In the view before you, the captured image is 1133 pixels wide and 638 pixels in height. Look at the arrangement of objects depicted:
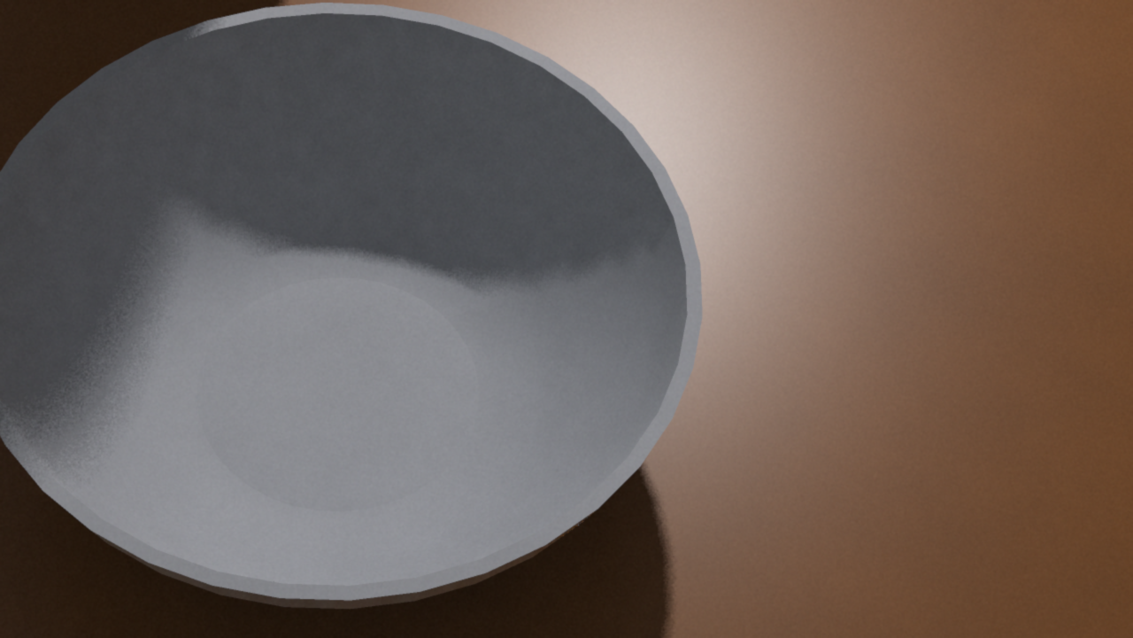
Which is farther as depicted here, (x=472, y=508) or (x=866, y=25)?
(x=866, y=25)

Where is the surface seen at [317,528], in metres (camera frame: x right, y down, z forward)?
(-0.050, 0.042, 0.513)

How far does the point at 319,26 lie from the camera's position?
1.775 feet

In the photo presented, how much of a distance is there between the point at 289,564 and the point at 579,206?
0.098 metres

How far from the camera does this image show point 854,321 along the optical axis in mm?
556

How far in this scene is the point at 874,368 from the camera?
1.802ft

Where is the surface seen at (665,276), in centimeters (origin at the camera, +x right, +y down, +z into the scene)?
(2.0, -0.8, 51.5)

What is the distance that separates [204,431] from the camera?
525 mm

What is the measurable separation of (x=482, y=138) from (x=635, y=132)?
0.039 m

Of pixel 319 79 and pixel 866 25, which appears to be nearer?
pixel 319 79

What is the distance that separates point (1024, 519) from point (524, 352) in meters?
0.109

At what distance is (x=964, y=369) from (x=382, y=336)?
0.409ft

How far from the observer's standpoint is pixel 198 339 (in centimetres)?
53.7

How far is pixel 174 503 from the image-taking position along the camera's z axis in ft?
1.670

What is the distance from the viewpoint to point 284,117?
0.549 m

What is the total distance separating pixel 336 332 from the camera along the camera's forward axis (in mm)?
541

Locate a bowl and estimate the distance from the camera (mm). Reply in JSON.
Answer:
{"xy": [338, 304], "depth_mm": 545}
